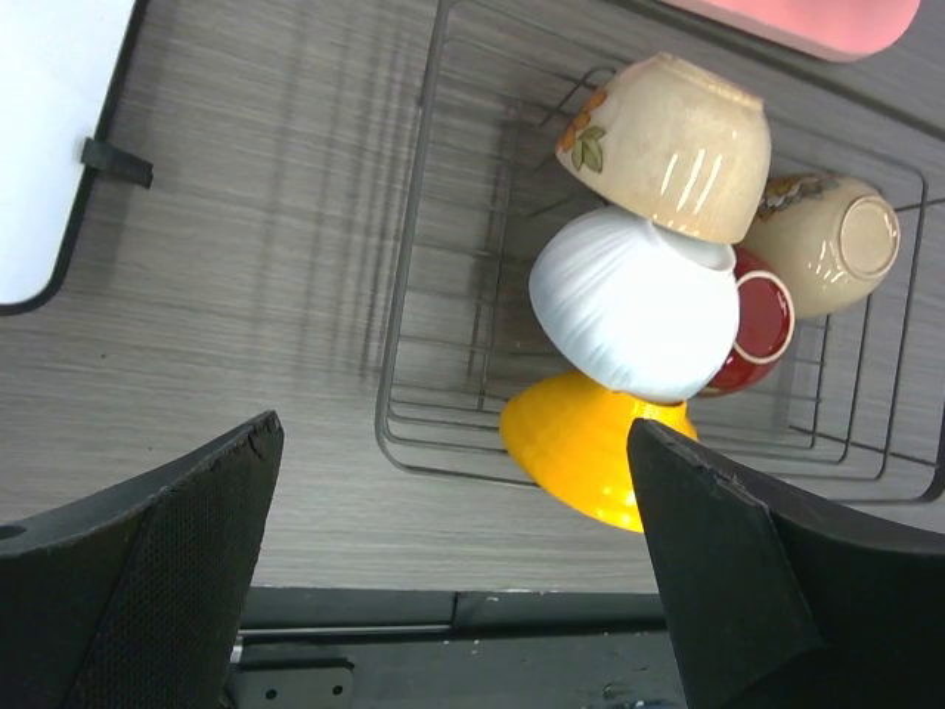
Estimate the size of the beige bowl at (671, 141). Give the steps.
Physical span ≈ 10.2 cm
Edge pixels: (588, 101), (763, 188)
Apparent span = √((763 - 588)² + (188 - 101)²) = 195 px
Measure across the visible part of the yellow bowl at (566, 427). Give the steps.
Physical span ≈ 6.0 cm
Edge pixels: (561, 500), (614, 393)
Apparent span = √((614 - 561)² + (500 - 393)²) = 119 px
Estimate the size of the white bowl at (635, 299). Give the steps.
Physical span ≈ 11.0 cm
Edge pixels: (533, 270), (733, 339)
Apparent span = √((733 - 533)² + (339 - 270)²) = 212 px
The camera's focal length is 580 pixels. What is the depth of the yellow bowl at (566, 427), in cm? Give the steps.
Distance from the camera = focal length × physical span / apparent span = 580 × 6.0 / 119 = 29.2 cm
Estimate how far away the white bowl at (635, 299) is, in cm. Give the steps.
Distance from the camera = focal length × physical span / apparent span = 580 × 11.0 / 212 = 30.1 cm
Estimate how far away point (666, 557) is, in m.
0.122
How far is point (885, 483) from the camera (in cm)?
54.1
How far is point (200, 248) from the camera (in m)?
0.330
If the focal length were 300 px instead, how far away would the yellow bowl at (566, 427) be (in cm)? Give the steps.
Distance from the camera = focal length × physical span / apparent span = 300 × 6.0 / 119 = 15.1 cm
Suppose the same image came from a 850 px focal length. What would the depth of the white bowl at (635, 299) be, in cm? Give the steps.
Distance from the camera = focal length × physical span / apparent span = 850 × 11.0 / 212 = 44.1 cm
